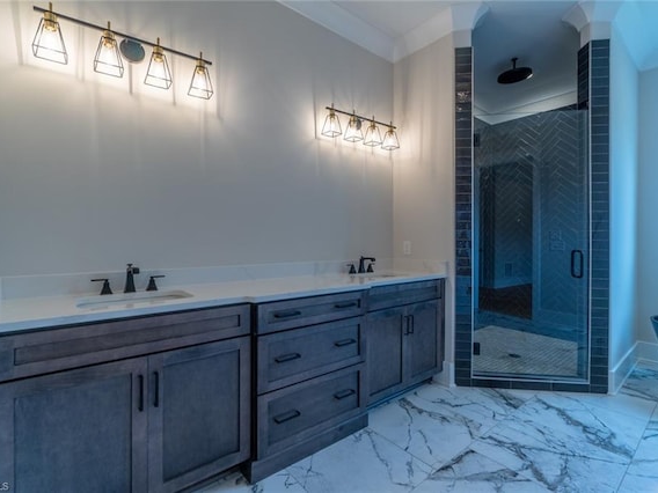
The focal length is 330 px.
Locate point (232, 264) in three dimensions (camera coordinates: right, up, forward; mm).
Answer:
(-633, -117, 2194)

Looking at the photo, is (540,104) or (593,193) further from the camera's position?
(540,104)

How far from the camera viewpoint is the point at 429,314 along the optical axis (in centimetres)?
258

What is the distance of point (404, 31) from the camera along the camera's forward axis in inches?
116

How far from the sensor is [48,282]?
5.28 feet

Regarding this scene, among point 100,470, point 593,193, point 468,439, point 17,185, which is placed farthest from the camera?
point 593,193

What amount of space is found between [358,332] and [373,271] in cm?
95

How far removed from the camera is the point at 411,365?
2437mm

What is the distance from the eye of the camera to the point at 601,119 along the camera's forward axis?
2.53 m

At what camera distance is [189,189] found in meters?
2.02

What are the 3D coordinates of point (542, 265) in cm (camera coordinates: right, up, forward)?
(175, -16, 273)

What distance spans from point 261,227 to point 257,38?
1293 millimetres

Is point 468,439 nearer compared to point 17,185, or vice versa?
point 17,185

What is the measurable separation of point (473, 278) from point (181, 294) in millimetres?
2135

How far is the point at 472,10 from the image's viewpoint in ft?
8.51

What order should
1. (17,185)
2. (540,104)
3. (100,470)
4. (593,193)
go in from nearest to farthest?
(100,470)
(17,185)
(593,193)
(540,104)

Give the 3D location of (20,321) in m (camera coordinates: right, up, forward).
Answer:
(-1.01, -0.25, 1.10)

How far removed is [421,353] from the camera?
8.24 feet

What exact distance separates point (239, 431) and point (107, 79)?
6.24 feet

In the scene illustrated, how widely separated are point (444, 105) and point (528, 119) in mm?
712

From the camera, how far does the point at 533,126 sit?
274 cm

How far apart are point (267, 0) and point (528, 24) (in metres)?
2.16
